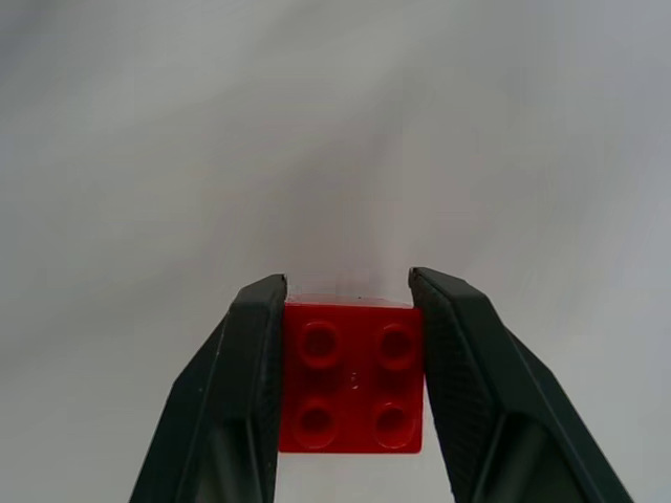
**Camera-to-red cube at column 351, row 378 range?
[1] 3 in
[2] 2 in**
1

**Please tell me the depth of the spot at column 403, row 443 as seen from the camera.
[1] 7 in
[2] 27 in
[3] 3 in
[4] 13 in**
3

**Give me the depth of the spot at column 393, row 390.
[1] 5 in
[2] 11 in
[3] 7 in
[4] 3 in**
4

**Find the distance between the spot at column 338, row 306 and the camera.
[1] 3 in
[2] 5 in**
1

